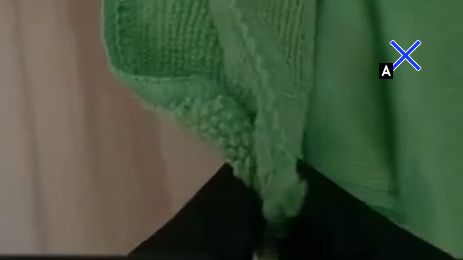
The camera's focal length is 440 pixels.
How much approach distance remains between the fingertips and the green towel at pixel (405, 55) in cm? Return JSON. {"answer_cm": 5.2}
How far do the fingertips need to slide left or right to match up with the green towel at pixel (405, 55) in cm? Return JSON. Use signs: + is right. {"right_cm": 5.0}
